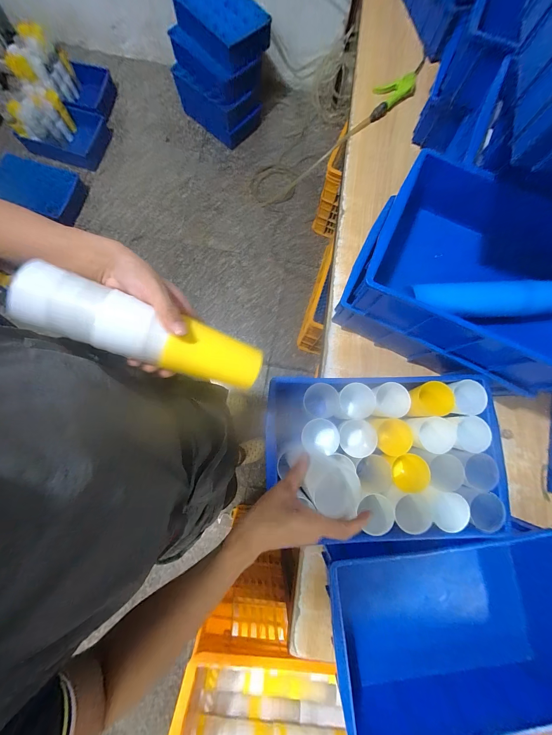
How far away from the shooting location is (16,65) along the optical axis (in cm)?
121.4

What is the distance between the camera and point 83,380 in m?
0.232

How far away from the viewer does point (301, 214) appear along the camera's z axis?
1453 mm

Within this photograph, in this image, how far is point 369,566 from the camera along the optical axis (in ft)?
1.608

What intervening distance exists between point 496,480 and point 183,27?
1.947 meters

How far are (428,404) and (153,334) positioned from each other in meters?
0.495

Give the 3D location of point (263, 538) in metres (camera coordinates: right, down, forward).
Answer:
(-0.015, 0.197, 0.304)

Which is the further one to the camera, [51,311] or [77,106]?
[77,106]

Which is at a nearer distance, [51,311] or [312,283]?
[51,311]

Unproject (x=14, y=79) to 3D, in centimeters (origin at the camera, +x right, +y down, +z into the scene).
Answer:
(-122.6, -135.4, 123.5)

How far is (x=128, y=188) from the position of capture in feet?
4.613

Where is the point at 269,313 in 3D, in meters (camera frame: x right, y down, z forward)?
(-0.033, -0.282, 1.367)

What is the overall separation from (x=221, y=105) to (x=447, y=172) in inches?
56.42

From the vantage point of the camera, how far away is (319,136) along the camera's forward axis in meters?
1.523

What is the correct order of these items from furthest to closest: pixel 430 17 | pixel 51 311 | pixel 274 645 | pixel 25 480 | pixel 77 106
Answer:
pixel 77 106 > pixel 430 17 > pixel 274 645 > pixel 51 311 > pixel 25 480

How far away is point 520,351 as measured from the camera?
1.302 ft

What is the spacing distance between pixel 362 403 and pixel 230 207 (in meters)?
1.356

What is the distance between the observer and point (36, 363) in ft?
0.677

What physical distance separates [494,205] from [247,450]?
1.116 metres

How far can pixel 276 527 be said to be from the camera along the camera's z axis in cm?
30.1

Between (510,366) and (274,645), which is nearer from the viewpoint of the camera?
(510,366)

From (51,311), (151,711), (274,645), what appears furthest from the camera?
(151,711)

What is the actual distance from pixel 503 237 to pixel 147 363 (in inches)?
26.61
